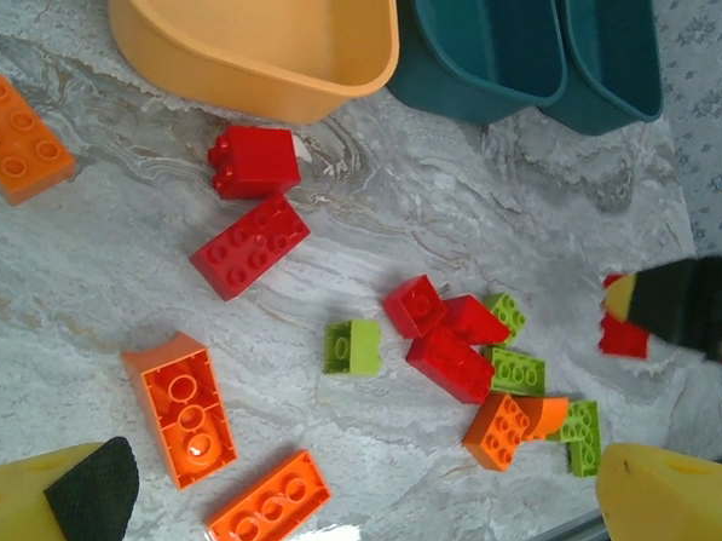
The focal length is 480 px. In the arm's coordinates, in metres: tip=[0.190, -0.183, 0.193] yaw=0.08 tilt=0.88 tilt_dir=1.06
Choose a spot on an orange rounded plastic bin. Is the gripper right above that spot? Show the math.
Orange rounded plastic bin: at (327, 49)
Spot straight below the gripper: (173, 437)
Gap right in the image ≈ 0.082 m
Gap up in the image ≈ 0.259 m
Image right, in the arm's axes = (cos(yaw), sin(yaw)) = (cos(0.08), sin(0.08)) = (0.997, 0.080)
Image up, in the arm's axes = (-sin(yaw), cos(yaw)) = (-0.080, 0.997)
Move = gap right × image right + gap up × image up = 0.082 × (0.997, 0.080) + 0.259 × (-0.080, 0.997) = (0.061, 0.265) m
New position = tip + move = (0.190, -0.183) + (0.061, 0.265) = (0.251, 0.082) m
Length of the move = √(0.061² + 0.265²) = 0.272 m
Lined up (within 0.02 m)? 0.272 ≥ 0.02, so no
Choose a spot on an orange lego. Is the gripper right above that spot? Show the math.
Orange lego: at (6, 138)
Spot straight below the gripper: (173, 437)
Gap right in the image ≈ -0.084 m
Gap up in the image ≈ 0.130 m
Image right, in the arm's axes = (cos(yaw), sin(yaw)) = (cos(0.08), sin(0.08)) = (0.997, 0.080)
Image up, in the arm's axes = (-sin(yaw), cos(yaw)) = (-0.080, 0.997)
Move = gap right × image right + gap up × image up = -0.084 × (0.997, 0.080) + 0.130 × (-0.080, 0.997) = (-0.094, 0.123) m
New position = tip + move = (0.190, -0.183) + (-0.094, 0.123) = (0.096, -0.060) m
Length of the move = √((-0.094)² + 0.123²) = 0.155 m
Lined up (within 0.02 m)? 0.155 ≥ 0.02, so no
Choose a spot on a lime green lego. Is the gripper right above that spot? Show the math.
Lime green lego: at (353, 339)
Spot straight below the gripper: (173, 437)
Gap right in the image ≈ 0.094 m
Gap up in the image ≈ 0.053 m
Image right, in the arm's axes = (cos(yaw), sin(yaw)) = (cos(0.08), sin(0.08)) = (0.997, 0.080)
Image up, in the arm's axes = (-sin(yaw), cos(yaw)) = (-0.080, 0.997)
Move = gap right × image right + gap up × image up = 0.094 × (0.997, 0.080) + 0.053 × (-0.080, 0.997) = (0.089, 0.060) m
New position = tip + move = (0.190, -0.183) + (0.089, 0.060) = (0.279, -0.123) m
Length of the move = √(0.089² + 0.060²) = 0.107 m
Lined up (within 0.02 m)? 0.107 ≥ 0.02, so no
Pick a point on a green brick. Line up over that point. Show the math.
Green brick: at (520, 374)
Spot straight below the gripper: (173, 437)
Gap right in the image ≈ 0.264 m
Gap up in the image ≈ 0.040 m
Image right, in the arm's axes = (cos(yaw), sin(yaw)) = (cos(0.08), sin(0.08)) = (0.997, 0.080)
Image up, in the arm's axes = (-sin(yaw), cos(yaw)) = (-0.080, 0.997)
Move = gap right × image right + gap up × image up = 0.264 × (0.997, 0.080) + 0.040 × (-0.080, 0.997) = (0.260, 0.061) m
New position = tip + move = (0.190, -0.183) + (0.260, 0.061) = (0.450, -0.122) m
Length of the move = √(0.260² + 0.061²) = 0.267 m
Lined up before the move (within 0.02 m)? 0.267 ≥ 0.02, so no
